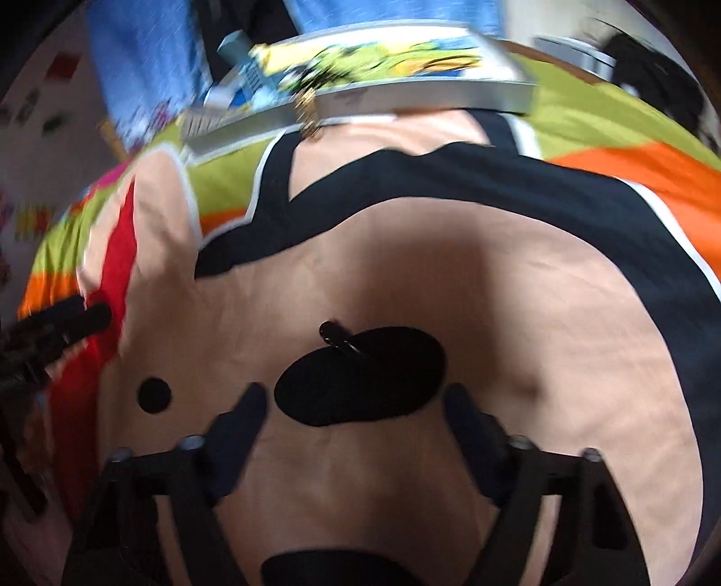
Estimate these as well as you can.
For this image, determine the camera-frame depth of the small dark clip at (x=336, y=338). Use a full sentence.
Along the camera's viewing axis, the small dark clip at (x=336, y=338) is 170 millimetres out.
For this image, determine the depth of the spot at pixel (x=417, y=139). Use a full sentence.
Along the camera's viewing axis, the spot at pixel (x=417, y=139) is 190 millimetres out.
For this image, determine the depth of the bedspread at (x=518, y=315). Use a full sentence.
Along the camera's viewing axis, the bedspread at (x=518, y=315) is 127 millimetres out.
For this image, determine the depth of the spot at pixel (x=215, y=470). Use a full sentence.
Along the camera's viewing axis, the spot at pixel (x=215, y=470) is 66 millimetres out.
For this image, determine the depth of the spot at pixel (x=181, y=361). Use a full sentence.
Along the camera's viewing axis, the spot at pixel (x=181, y=361) is 173 millimetres out.
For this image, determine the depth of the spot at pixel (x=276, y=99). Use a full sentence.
Along the camera's viewing axis, the spot at pixel (x=276, y=99) is 184 millimetres out.
